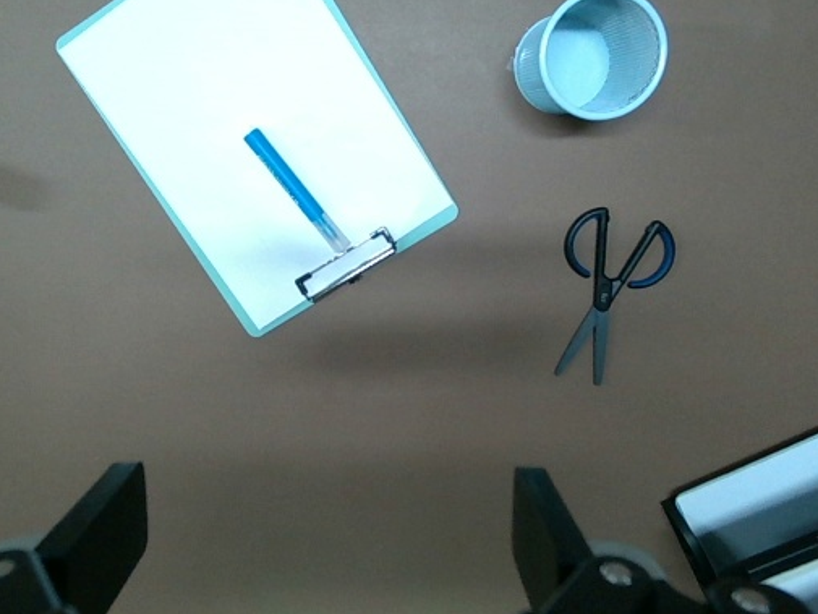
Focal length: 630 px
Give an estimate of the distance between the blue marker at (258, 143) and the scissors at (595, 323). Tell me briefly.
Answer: The distance from the blue marker at (258, 143) to the scissors at (595, 323) is 34.0 centimetres.
